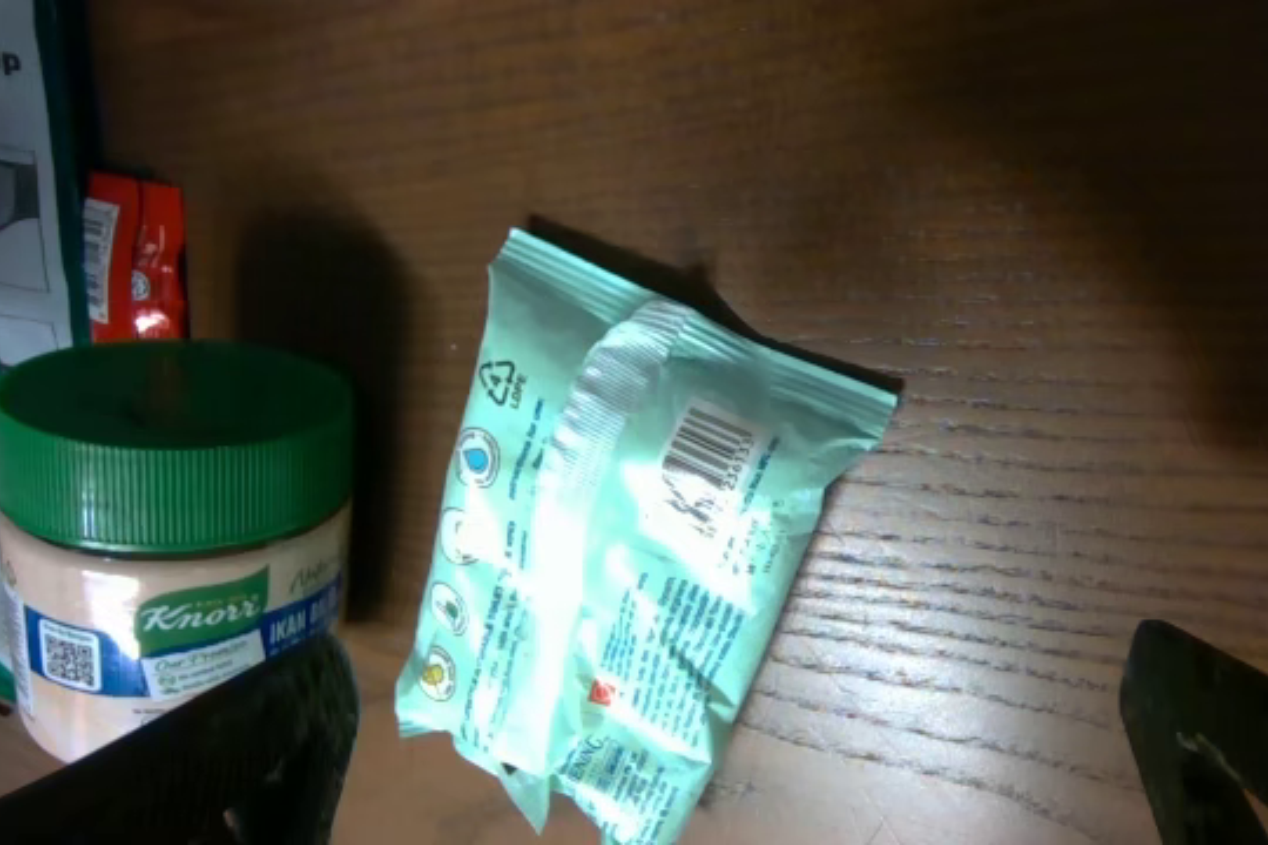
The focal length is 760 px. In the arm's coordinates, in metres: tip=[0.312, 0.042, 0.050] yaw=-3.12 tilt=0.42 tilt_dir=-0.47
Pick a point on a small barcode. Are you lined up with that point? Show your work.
Small barcode: at (710, 449)
Going straight down, the gripper lands at: (843, 526)
Error right in the picture ≈ -0.022 m
Error up in the picture ≈ 0.018 m
Picture right, in the arm's axes = (cos(yaw), sin(yaw)) = (cos(-3.12), sin(-3.12)) = (-1.000, -0.022)
Picture up, in the arm's axes = (-sin(yaw), cos(yaw)) = (0.022, -1.000)
Move = error right * picture right + error up * picture up = -0.022 * (-1.000, -0.022) + 0.018 * (0.022, -1.000) = (0.022, -0.018) m
Target = tip + move = (0.312, 0.042) + (0.022, -0.018) = (0.334, 0.024) m
Length of the move = sqrt(0.022^2 + (-0.018)^2) = 0.028 m
Lined up (within 0.02 m)? 0.028 >= 0.02, so no
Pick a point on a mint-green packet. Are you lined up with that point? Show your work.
Mint-green packet: at (656, 444)
Going straight down, the gripper lands at: (843, 526)
Error right in the picture ≈ -0.032 m
Error up in the picture ≈ 0.019 m
Picture right, in the arm's axes = (cos(yaw), sin(yaw)) = (cos(-3.12), sin(-3.12)) = (-1.000, -0.022)
Picture up, in the arm's axes = (-sin(yaw), cos(yaw)) = (0.022, -1.000)
Move = error right * picture right + error up * picture up = -0.032 * (-1.000, -0.022) + 0.019 * (0.022, -1.000) = (0.032, -0.018) m
Target = tip + move = (0.312, 0.042) + (0.032, -0.018) = (0.344, 0.024) m
Length of the move = sqrt(0.032^2 + (-0.018)^2) = 0.037 m
Lined up (within 0.02 m)? 0.037 >= 0.02, so no
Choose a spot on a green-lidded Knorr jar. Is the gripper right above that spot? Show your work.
Green-lidded Knorr jar: at (172, 444)
Going straight down, the gripper lands at: (843, 526)
Error right in the picture ≈ -0.120 m
Error up in the picture ≈ 0.017 m
Picture right, in the arm's axes = (cos(yaw), sin(yaw)) = (cos(-3.12), sin(-3.12)) = (-1.000, -0.022)
Picture up, in the arm's axes = (-sin(yaw), cos(yaw)) = (0.022, -1.000)
Move = error right * picture right + error up * picture up = -0.120 * (-1.000, -0.022) + 0.017 * (0.022, -1.000) = (0.120, -0.014) m
Target = tip + move = (0.312, 0.042) + (0.120, -0.014) = (0.432, 0.028) m
Length of the move = sqrt(0.120^2 + (-0.014)^2) = 0.121 m
Lined up (within 0.02 m)? 0.121 >= 0.02, so no
